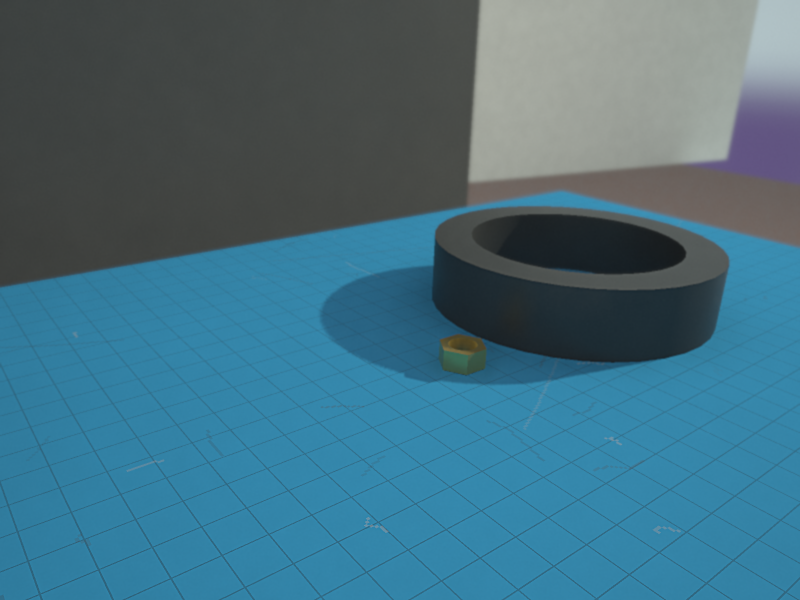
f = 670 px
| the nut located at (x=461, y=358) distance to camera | 0.195 metres |
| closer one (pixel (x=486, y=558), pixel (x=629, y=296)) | pixel (x=486, y=558) |
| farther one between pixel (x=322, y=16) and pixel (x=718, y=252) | pixel (x=322, y=16) |
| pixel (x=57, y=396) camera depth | 0.180 metres |
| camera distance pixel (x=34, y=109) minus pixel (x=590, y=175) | -4.063 metres |
